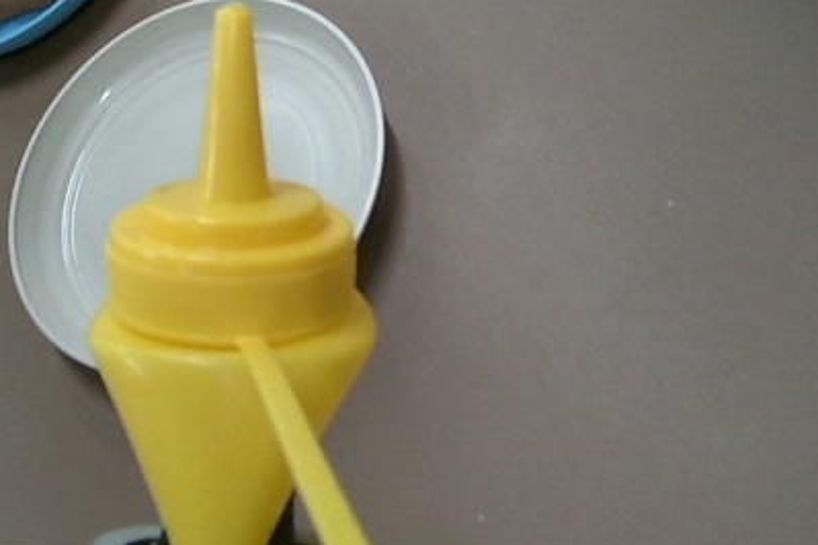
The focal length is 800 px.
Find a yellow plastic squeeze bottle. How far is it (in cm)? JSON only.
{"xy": [230, 253], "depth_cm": 11.2}
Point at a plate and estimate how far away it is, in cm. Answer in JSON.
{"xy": [115, 138], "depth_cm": 42.1}
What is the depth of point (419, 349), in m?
0.325
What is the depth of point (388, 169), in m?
0.363
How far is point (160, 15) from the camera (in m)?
0.418
